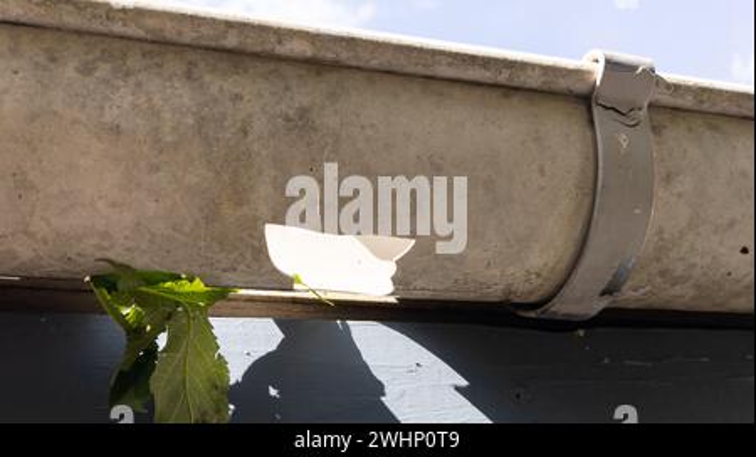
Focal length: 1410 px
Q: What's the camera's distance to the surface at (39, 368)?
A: 645 millimetres
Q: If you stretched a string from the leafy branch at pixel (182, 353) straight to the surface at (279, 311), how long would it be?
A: 92 millimetres
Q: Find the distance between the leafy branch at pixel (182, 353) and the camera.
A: 619 millimetres
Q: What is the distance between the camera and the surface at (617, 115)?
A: 678 millimetres
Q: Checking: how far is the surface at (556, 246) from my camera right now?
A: 675 millimetres
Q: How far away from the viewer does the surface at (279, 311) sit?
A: 702 millimetres
